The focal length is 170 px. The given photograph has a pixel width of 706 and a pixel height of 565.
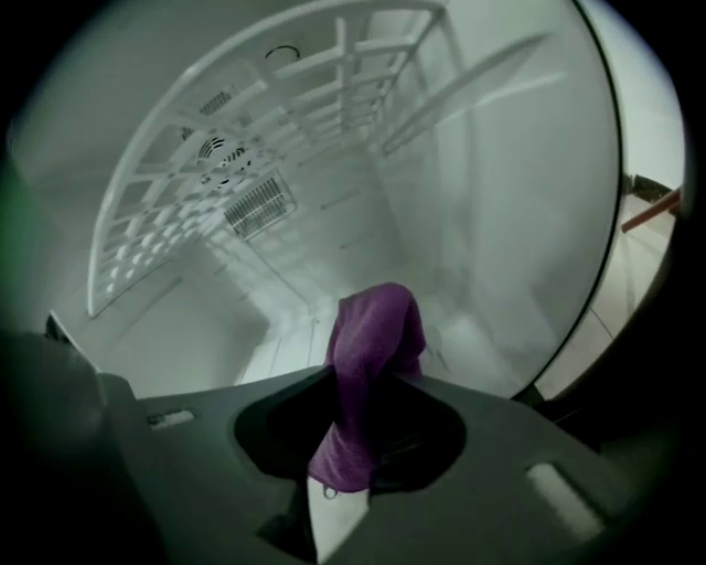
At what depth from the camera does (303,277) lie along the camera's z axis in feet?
0.809

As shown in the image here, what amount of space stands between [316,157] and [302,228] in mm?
91

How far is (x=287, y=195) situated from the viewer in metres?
0.185

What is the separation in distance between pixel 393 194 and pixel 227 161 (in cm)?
21.3

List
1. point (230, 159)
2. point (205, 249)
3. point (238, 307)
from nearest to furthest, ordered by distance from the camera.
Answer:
point (230, 159)
point (205, 249)
point (238, 307)

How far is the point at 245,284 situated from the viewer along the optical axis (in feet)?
0.798

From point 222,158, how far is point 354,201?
0.599ft

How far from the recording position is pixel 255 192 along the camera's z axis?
177mm

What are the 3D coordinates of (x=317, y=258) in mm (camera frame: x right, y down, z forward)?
(-54, -37, 233)

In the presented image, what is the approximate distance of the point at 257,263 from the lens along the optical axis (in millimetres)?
228

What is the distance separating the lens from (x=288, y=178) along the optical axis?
0.570 ft

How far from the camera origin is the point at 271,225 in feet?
0.663

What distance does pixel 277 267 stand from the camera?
23.5 centimetres

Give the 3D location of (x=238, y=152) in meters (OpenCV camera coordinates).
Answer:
(-0.141, -0.160, 0.145)

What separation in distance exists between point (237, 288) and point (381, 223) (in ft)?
0.822

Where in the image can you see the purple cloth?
(374, 365)

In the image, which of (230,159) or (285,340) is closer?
(230,159)
